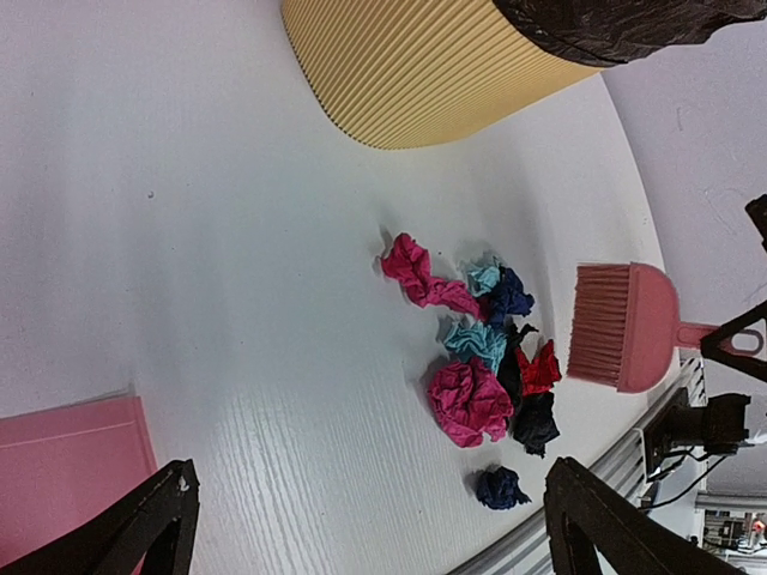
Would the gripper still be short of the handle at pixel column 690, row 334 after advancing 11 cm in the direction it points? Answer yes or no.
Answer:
Yes
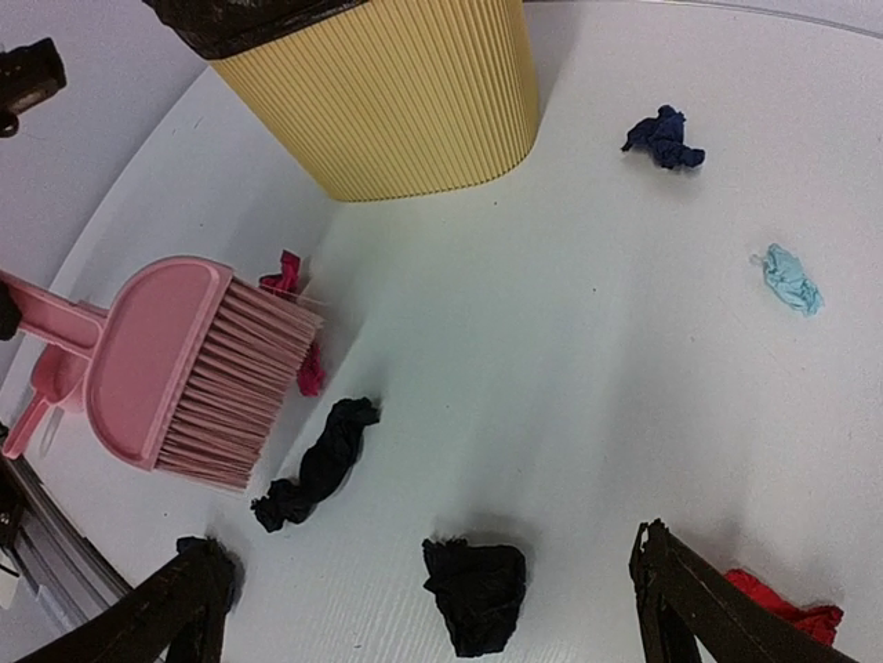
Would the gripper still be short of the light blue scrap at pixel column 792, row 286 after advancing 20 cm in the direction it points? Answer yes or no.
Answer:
No
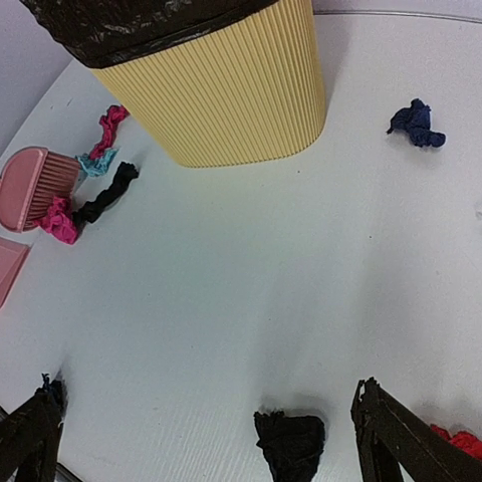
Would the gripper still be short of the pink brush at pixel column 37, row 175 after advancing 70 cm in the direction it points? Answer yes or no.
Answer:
No
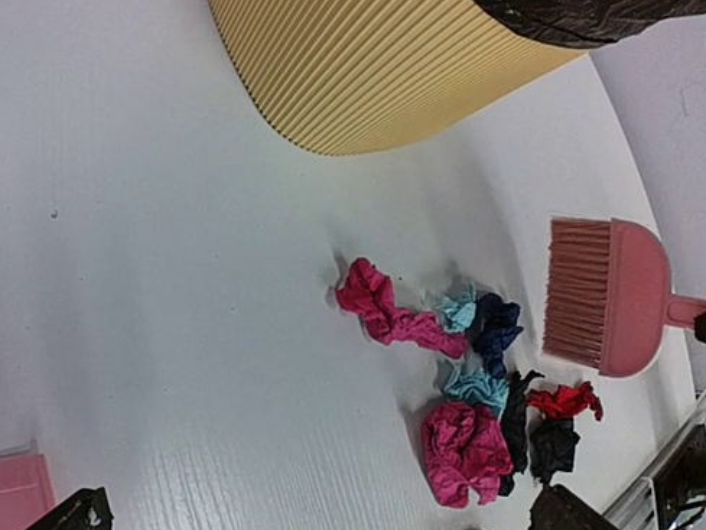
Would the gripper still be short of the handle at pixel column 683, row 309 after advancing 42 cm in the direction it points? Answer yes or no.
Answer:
No
